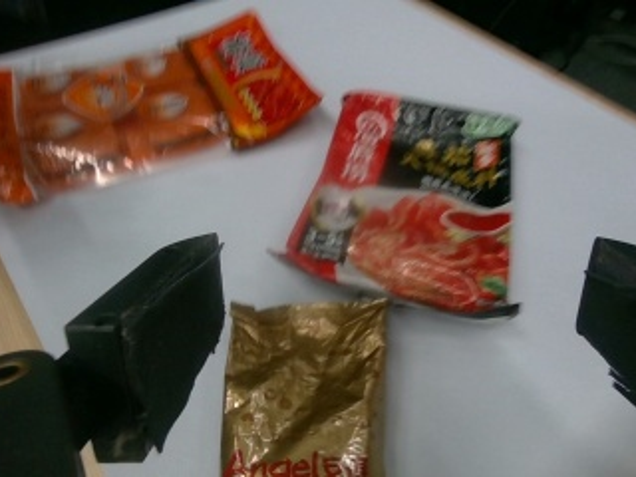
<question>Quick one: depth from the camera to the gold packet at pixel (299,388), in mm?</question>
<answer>226mm</answer>
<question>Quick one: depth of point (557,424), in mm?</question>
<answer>229mm</answer>
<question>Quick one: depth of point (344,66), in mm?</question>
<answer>446mm</answer>
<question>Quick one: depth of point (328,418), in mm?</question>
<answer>212mm</answer>
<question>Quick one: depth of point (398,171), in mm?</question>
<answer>318mm</answer>
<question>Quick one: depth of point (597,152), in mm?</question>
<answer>365mm</answer>
